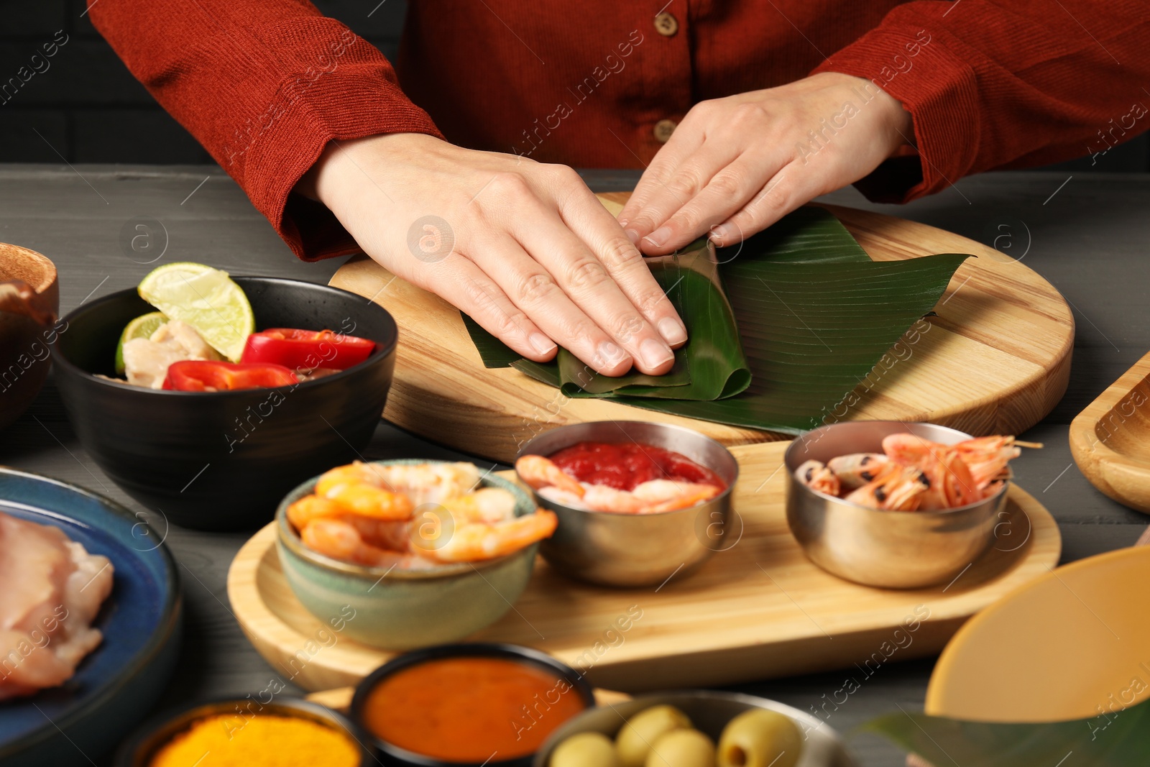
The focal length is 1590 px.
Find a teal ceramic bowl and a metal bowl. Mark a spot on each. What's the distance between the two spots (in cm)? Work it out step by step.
Teal ceramic bowl: pixel (405, 591), depth ~ 56.9 cm
Metal bowl: pixel (636, 531), depth ~ 61.3 cm
Gap in the image plane ~ 8.6 cm
Depth gap = 61.3 - 56.9 = 4.4 cm
Distance = sqrt(gap in the image plane**2 + depth gap**2) = sqrt(8.6**2 + 4.4**2) = 9.7 cm
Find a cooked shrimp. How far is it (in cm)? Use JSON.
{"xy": [486, 538], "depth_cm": 58.1}
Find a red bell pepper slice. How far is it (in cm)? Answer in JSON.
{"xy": [226, 376], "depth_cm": 67.8}
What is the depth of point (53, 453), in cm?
76.5
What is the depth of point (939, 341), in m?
0.86
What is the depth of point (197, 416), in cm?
64.6
